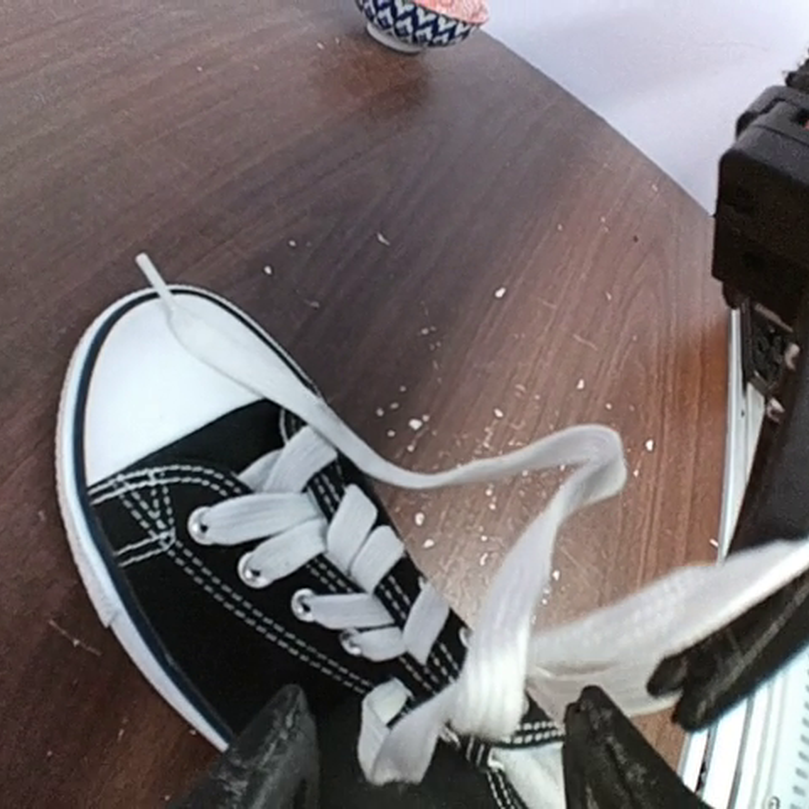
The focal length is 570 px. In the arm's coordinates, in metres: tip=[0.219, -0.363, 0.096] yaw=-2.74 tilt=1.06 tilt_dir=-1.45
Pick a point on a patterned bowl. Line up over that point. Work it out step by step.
Patterned bowl: pixel (408, 26)
Where the gripper would land: (441, 715)
Gap right in the picture ≈ -0.011 m
Gap up in the picture ≈ 0.420 m
Picture right, in the arm's axes = (cos(yaw), sin(yaw)) = (cos(-2.74), sin(-2.74)) = (-0.920, -0.391)
Picture up, in the arm's axes = (-sin(yaw), cos(yaw)) = (0.391, -0.920)
Move = gap right * picture right + gap up * picture up = -0.011 * (-0.920, -0.391) + 0.420 * (0.391, -0.920) = (0.174, -0.382) m
Target = tip + move = (0.219, -0.363) + (0.174, -0.382) = (0.393, -0.745) m
Distance to move = sqrt(0.174^2 + (-0.382)^2) = 0.420 m
Lined up before the move (within 0.02 m)? 0.420 >= 0.02, so no
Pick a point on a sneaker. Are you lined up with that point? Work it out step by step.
Sneaker: pixel (246, 568)
Where the gripper would land: (441, 715)
Gap right in the picture ≈ -0.033 m
Gap up in the picture ≈ 0.036 m
Picture right, in the arm's axes = (cos(yaw), sin(yaw)) = (cos(-2.74), sin(-2.74)) = (-0.920, -0.391)
Picture up, in the arm's axes = (-sin(yaw), cos(yaw)) = (0.391, -0.920)
Move = gap right * picture right + gap up * picture up = -0.033 * (-0.920, -0.391) + 0.036 * (0.391, -0.920) = (0.044, -0.020) m
Target = tip + move = (0.219, -0.363) + (0.044, -0.020) = (0.263, -0.383) m
Distance to move = sqrt(0.044^2 + (-0.020)^2) = 0.048 m
Lined up (within 0.02 m)? 0.048 >= 0.02, so no
